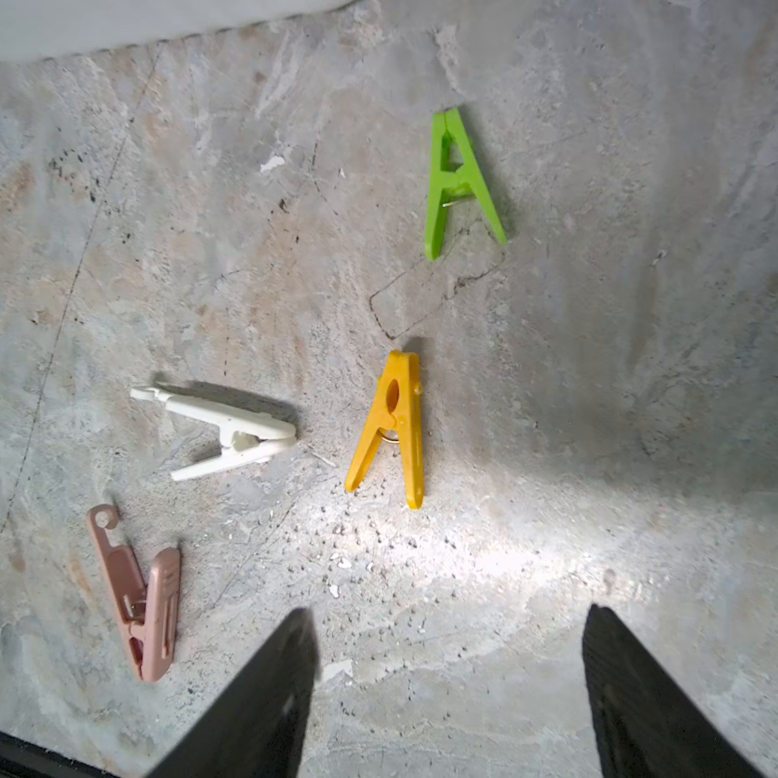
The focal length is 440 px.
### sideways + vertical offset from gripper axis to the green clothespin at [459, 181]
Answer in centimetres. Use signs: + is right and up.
(0.5, 7.8)

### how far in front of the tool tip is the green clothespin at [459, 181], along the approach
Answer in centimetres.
10.7

